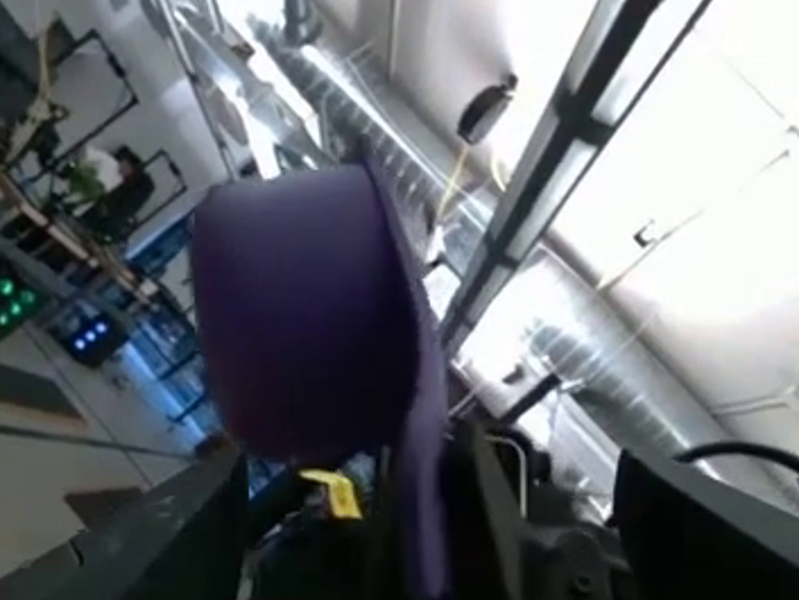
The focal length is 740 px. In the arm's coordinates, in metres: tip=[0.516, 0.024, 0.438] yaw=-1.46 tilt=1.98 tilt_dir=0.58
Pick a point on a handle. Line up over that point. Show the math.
Handle: at (422, 485)
Going straight down, the gripper lands at: (431, 495)
Error right in the image ≈ -0.003 m
Error up in the image ≈ 0.003 m
Image right, in the arm's axes = (cos(yaw), sin(yaw)) = (cos(-1.46), sin(-1.46)) = (0.111, -0.994)
Image up, in the arm's axes = (-sin(yaw), cos(yaw)) = (0.994, 0.111)
Move = error right × image right + error up × image up = -0.003 × (0.111, -0.994) + 0.003 × (0.994, 0.111) = (0.003, 0.003) m
Goal = tip + move = (0.516, 0.024) + (0.003, 0.003) = (0.519, 0.027) m
Distance to move = √(0.003² + 0.003²) = 0.004 m
Lined up to begin with (within 0.02 m)? 0.004 < 0.02, so yes
